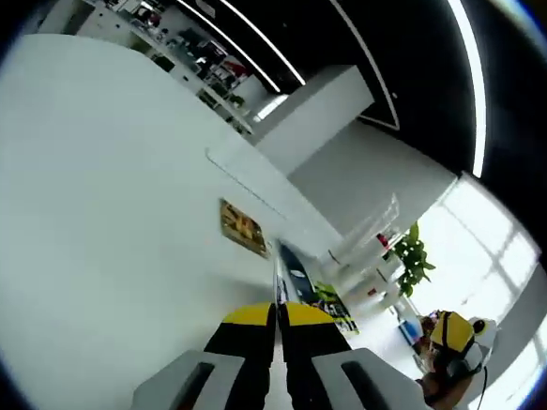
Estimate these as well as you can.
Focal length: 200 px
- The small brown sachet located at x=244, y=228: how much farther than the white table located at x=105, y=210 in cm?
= 13.5
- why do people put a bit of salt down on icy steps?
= To melt the ice
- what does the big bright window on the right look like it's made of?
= Glass panes in a frame
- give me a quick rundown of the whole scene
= A two-fingered gripper with yellow patches reaches over a large white surface with a small gold-brown flat item and some packaged-looking things on it. The view is tilted, with a bright window and a green plant on the right and cluttered shelves or desks at the upper left. The ceiling is dark with long strip lights.
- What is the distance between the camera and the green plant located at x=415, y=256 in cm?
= 70.5
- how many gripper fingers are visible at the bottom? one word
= Two
